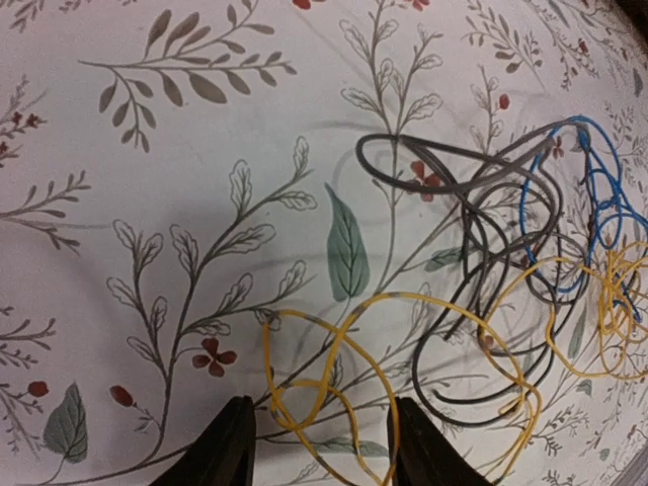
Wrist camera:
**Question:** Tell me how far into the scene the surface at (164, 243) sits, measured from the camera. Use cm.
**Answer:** 9.0

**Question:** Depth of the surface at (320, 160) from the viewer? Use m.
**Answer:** 0.102

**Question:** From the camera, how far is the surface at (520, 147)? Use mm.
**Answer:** 126

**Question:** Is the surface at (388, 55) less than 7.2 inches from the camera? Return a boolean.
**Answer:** true

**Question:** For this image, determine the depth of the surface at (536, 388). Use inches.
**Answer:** 5.3

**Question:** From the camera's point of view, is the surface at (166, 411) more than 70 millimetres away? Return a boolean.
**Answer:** true

